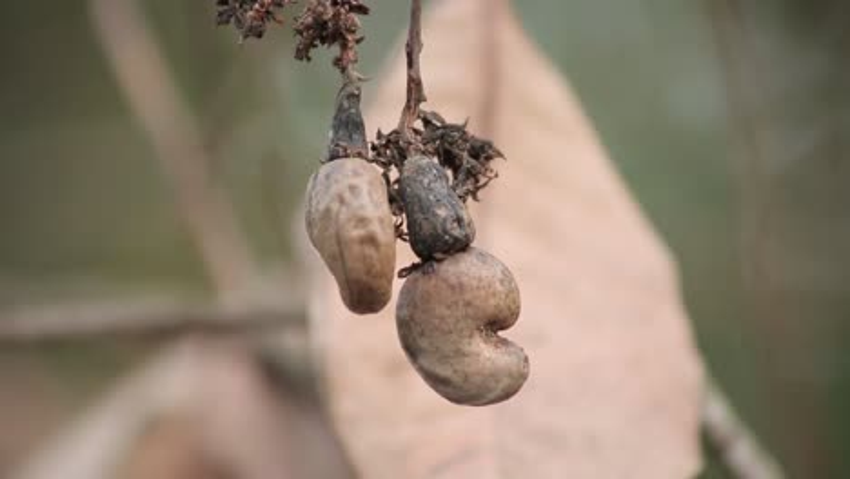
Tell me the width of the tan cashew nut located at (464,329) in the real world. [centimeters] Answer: Approximately 2.3 cm.
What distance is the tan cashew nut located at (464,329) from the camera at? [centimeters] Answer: Approximately 40.7 cm.
